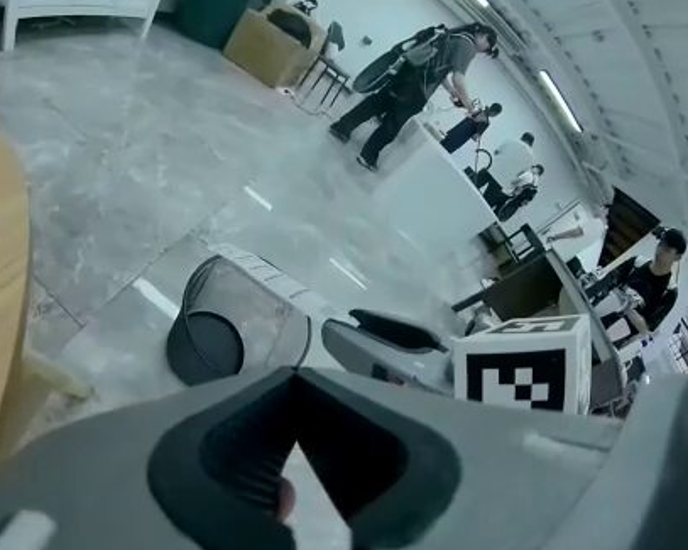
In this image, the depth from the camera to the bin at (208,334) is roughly 0.577 meters.
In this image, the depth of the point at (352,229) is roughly 1.350 meters.
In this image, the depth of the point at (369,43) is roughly 3.524 meters.
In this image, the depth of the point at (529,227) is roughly 3.849 meters.
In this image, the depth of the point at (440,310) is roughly 1.609 meters.
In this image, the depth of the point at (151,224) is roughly 0.571 meters.
